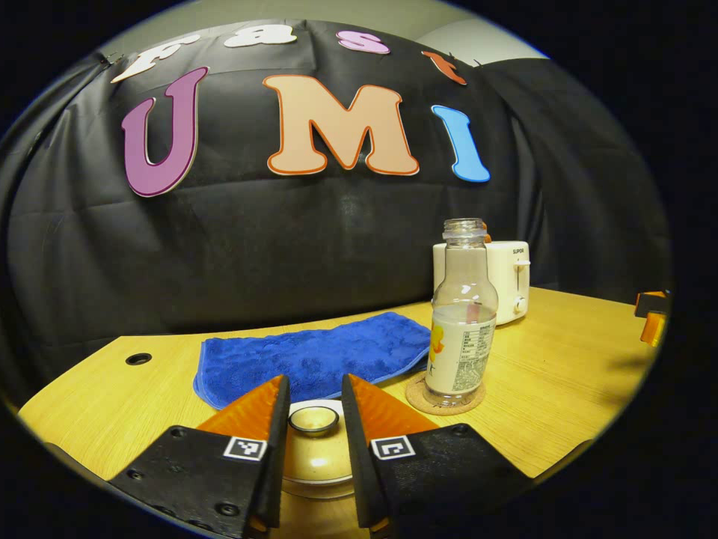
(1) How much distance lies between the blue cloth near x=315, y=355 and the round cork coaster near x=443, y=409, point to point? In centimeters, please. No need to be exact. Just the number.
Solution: 16
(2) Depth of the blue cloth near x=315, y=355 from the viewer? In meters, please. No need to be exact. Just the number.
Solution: 0.26
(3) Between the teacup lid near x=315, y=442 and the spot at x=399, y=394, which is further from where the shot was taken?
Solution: spot at x=399, y=394
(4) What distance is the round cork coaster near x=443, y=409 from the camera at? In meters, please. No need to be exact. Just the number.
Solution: 0.18
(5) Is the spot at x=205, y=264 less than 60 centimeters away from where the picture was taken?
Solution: yes
